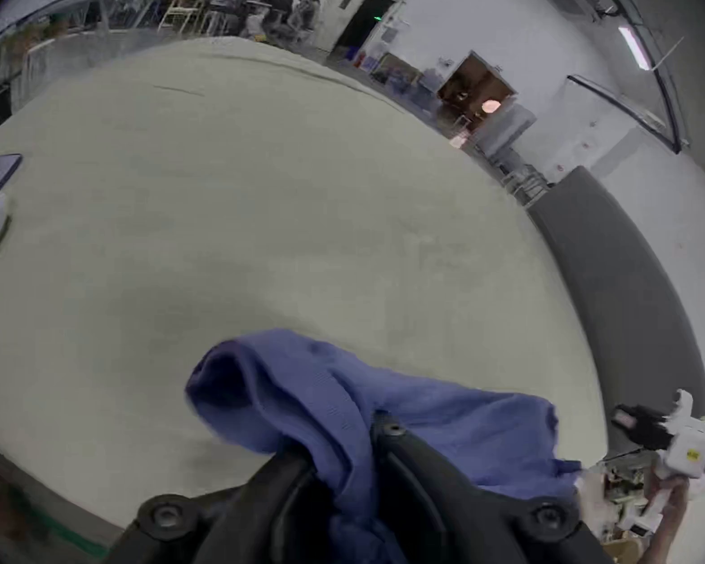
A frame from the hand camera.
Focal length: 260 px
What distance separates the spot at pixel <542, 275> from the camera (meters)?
Around 0.790 m
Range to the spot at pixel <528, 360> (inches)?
Around 16.2 in
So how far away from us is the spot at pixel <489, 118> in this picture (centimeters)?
Around 542.1 cm
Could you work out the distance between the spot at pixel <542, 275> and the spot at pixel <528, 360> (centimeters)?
Around 55.9 cm
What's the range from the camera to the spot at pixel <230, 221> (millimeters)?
Around 247 mm
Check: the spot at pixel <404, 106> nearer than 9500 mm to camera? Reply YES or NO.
YES
